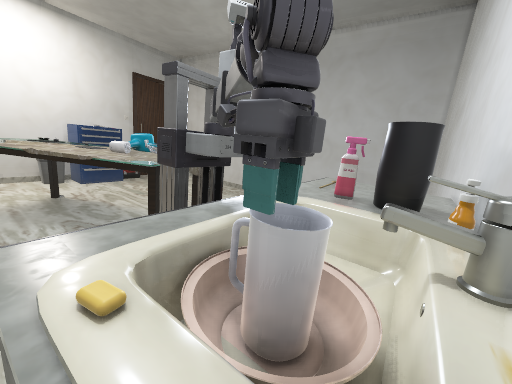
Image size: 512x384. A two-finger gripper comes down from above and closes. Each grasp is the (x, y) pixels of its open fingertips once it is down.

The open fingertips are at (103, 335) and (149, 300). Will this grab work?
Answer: No

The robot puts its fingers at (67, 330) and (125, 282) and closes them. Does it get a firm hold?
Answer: Yes

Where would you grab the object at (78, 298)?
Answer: [[74, 319], [123, 288]]

